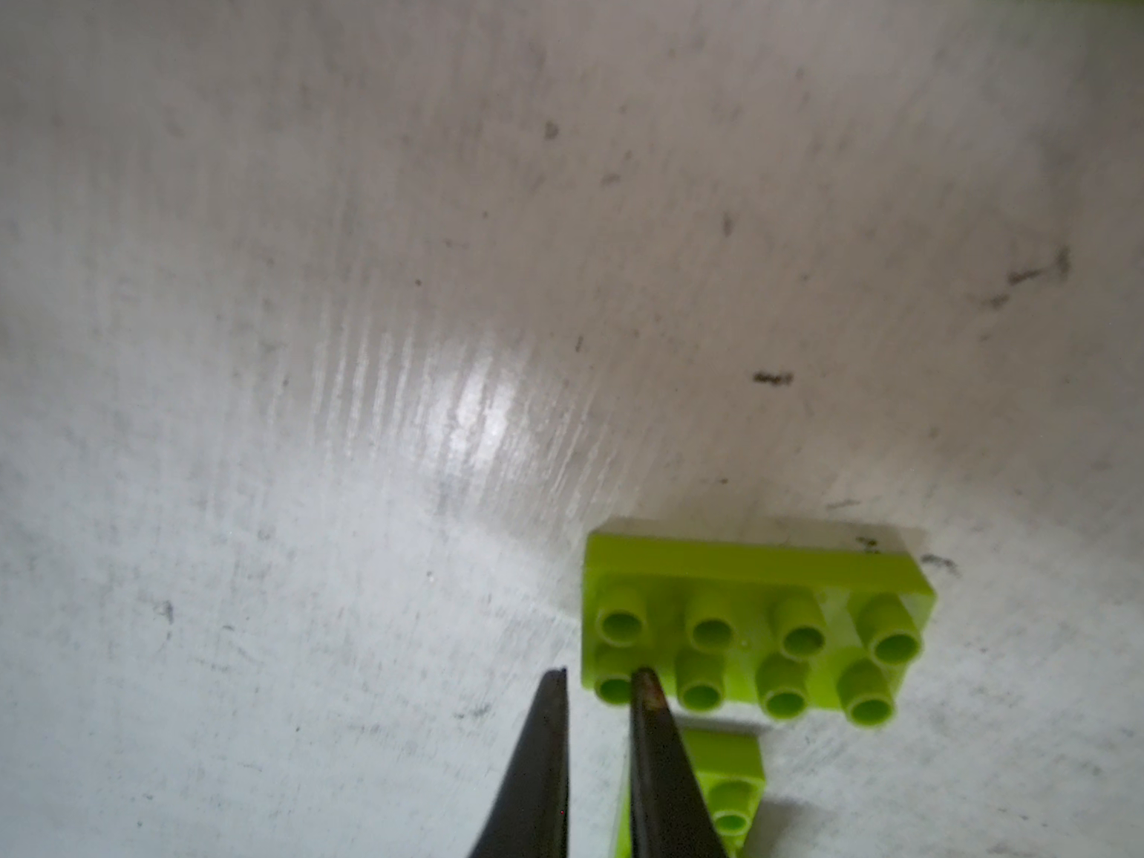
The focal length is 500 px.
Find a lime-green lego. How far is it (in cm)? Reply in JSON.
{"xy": [789, 628], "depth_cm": 8.8}
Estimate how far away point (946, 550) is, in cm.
10.0
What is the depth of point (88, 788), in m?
0.14
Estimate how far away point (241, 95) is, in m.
0.07
